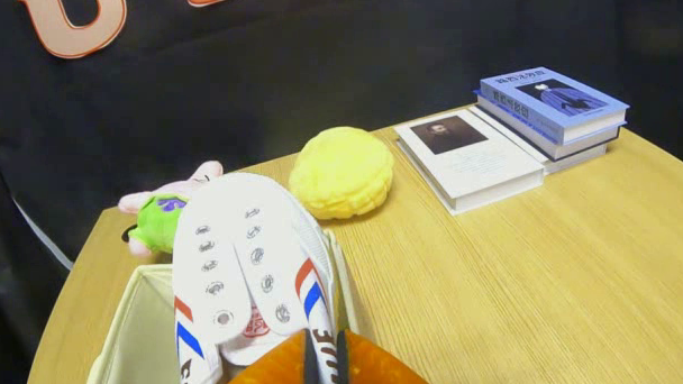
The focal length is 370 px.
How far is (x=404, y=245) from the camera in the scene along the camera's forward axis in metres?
0.48

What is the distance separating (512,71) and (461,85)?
16.1 cm

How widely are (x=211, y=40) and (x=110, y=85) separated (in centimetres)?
27.1

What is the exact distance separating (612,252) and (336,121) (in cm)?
65.2

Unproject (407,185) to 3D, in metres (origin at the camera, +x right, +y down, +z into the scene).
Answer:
(0.107, -0.011, 0.594)

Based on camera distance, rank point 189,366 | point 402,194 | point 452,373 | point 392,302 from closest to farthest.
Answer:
1. point 189,366
2. point 452,373
3. point 392,302
4. point 402,194

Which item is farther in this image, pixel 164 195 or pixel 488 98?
pixel 488 98

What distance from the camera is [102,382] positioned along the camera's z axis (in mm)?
187

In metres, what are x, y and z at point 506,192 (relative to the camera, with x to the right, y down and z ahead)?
(0.242, 0.003, 0.505)

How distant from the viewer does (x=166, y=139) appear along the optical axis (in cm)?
80.0

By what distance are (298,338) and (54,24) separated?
91.8 cm

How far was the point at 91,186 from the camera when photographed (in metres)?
0.83

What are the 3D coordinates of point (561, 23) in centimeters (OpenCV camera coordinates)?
(58.7, -50.1, 74.6)

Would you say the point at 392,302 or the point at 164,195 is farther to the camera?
the point at 164,195

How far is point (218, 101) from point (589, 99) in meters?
0.75

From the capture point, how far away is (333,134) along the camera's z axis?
0.56m

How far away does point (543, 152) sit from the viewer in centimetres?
53.0

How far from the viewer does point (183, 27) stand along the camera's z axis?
0.65m

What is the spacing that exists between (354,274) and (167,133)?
60.5 centimetres

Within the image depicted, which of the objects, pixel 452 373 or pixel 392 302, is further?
pixel 392 302

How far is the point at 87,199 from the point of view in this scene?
33.48 inches

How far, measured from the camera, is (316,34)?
71.2 centimetres

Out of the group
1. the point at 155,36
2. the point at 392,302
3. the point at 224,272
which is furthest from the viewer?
the point at 155,36
